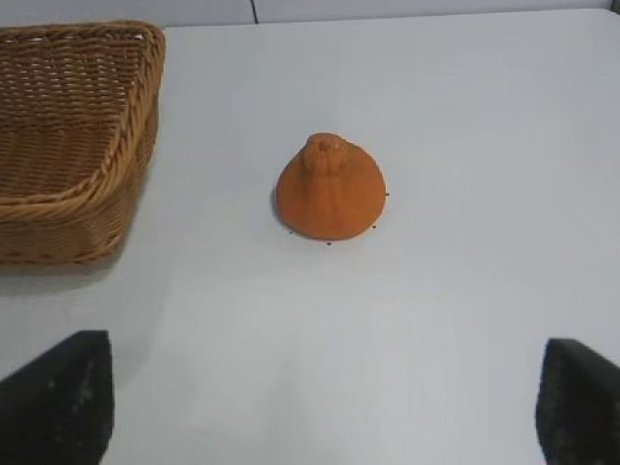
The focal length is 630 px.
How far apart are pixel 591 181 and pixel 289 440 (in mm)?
307

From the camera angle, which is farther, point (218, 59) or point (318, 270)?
point (218, 59)

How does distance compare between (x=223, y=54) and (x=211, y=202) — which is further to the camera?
(x=223, y=54)

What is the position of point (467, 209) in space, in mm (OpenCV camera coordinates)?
(122, -18, 486)

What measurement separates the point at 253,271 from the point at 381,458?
0.532 feet

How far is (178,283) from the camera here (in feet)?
1.519

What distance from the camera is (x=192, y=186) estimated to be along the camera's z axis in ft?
1.737

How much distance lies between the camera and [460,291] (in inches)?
17.12

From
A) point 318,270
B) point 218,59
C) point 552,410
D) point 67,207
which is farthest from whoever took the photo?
point 218,59

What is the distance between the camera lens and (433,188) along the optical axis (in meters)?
0.504

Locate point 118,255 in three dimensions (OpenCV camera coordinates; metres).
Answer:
(-0.144, 0.018, 0.485)

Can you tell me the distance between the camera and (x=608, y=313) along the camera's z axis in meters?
0.413

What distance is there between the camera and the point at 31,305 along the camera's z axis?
1.512ft

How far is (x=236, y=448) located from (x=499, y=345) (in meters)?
0.175

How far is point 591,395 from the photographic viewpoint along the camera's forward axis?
0.102m

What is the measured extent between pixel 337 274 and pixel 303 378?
0.084 meters

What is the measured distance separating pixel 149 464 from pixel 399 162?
0.298 metres

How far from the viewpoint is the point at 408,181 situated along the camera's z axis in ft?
1.676

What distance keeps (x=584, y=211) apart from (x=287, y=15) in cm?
39.0

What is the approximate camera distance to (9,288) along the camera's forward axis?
18.67 inches

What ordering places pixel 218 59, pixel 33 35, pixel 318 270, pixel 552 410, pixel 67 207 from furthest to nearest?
1. pixel 218 59
2. pixel 33 35
3. pixel 318 270
4. pixel 67 207
5. pixel 552 410

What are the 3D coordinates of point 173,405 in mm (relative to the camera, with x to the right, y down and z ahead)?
(-84, 107, 399)

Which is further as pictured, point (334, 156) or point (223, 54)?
point (223, 54)
